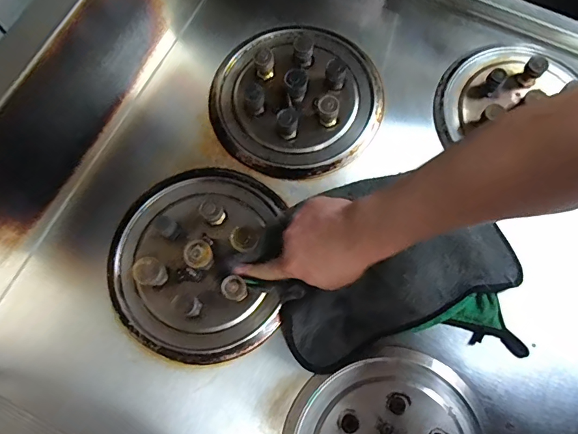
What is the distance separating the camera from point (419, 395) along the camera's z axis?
43.2 centimetres

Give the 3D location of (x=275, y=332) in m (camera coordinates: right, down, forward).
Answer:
(-0.015, 0.129, 0.456)

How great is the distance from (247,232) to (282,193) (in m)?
0.081

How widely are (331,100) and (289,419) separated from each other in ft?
1.208

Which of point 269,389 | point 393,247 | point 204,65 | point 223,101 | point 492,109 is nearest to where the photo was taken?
point 393,247

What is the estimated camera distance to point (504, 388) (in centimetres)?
43.5

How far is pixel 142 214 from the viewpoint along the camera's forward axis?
1.651 ft

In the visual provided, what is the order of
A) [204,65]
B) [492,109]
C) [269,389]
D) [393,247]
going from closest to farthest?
[393,247] < [269,389] < [492,109] < [204,65]

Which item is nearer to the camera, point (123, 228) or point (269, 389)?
point (269, 389)

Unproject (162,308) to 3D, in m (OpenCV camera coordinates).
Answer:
(-0.144, 0.104, 0.471)

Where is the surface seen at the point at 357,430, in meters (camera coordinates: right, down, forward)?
(0.073, 0.225, 0.424)

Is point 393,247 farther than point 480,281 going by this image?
No

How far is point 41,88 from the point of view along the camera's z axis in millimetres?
665

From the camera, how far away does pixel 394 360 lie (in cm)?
44.1

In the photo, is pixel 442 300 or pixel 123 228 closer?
pixel 442 300

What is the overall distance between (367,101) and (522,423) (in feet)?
1.373

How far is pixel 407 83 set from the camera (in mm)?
893

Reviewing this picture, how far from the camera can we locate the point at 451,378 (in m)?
0.438

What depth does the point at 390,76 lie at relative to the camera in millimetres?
907

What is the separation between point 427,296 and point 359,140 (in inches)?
8.38

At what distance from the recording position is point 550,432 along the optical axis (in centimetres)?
41.4

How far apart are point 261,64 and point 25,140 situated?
0.414m

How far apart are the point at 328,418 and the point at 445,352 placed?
5.84 inches
